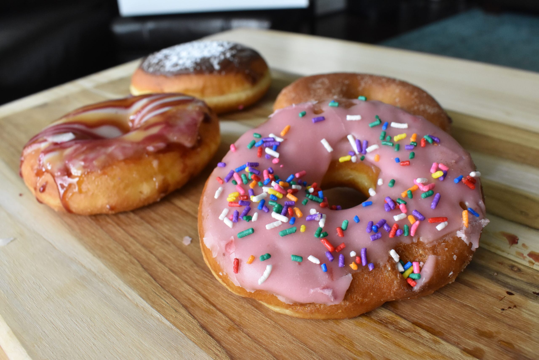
From the viewpoint, the spot at pixel (79, 245) is farther than the doughnut at (325, 236) by approximately 0.040 meters.
From the lens, the spot at pixel (16, 223) is about 0.246 meters away.
The depth of the spot at pixel (267, 228) is 0.197 meters.
Seen from the camera, the spot at pixel (99, 158) lies at a depth of 0.237 meters.
From the doughnut at (325, 236) to the spot at pixel (16, 223) it is 0.133 meters.
